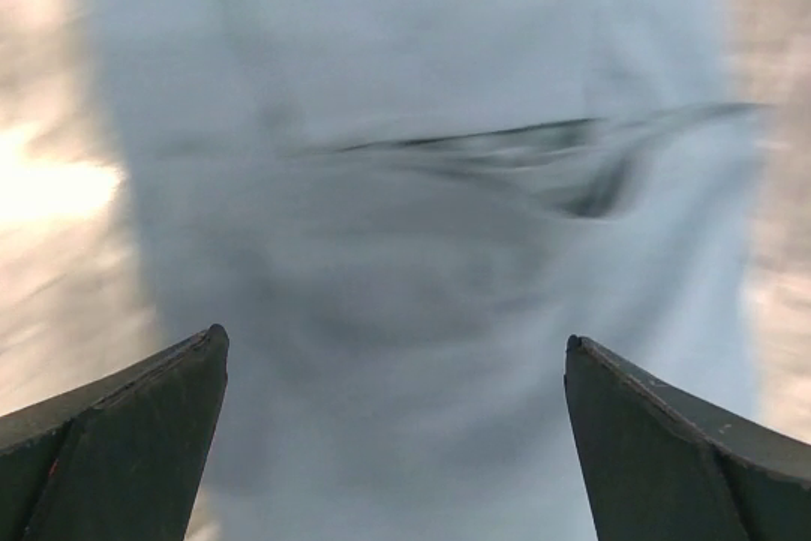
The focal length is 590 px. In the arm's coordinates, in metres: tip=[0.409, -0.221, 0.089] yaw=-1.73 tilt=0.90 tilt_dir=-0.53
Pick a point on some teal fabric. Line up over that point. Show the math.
Teal fabric: at (398, 283)
Spot straight below the gripper: (320, 313)
Offset right in the picture: about 0.031 m
Offset up in the picture: about 0.010 m
Picture right, in the arm's axes = (cos(yaw), sin(yaw)) = (cos(-1.73), sin(-1.73)) = (-0.159, -0.987)
Picture up, in the arm's axes = (-sin(yaw), cos(yaw)) = (0.987, -0.159)
Move = offset right * picture right + offset up * picture up = 0.031 * (-0.159, -0.987) + 0.010 * (0.987, -0.159) = (0.005, -0.032) m
New position = tip + move = (0.409, -0.221) + (0.005, -0.032) = (0.414, -0.253) m
Length of the move = sqrt(0.005^2 + (-0.032)^2) = 0.032 m
Lined up before the move (within 0.02 m)? 0.032 >= 0.02, so no
